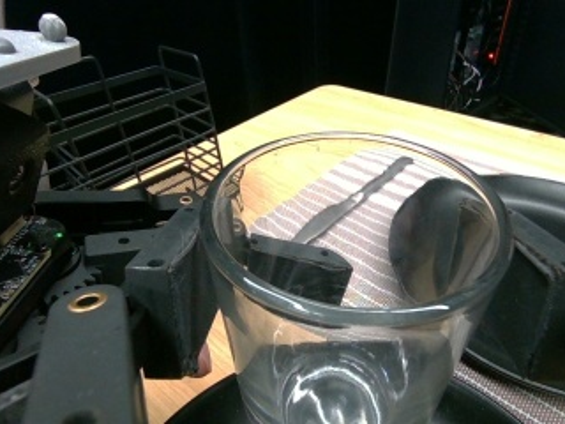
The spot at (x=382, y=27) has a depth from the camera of 1.297m.
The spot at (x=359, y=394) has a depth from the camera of 0.071m.
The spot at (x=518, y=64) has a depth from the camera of 1.648m.
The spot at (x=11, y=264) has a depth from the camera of 0.107m.
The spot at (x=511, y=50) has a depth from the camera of 1.663m.
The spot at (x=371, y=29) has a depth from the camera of 1.330m.
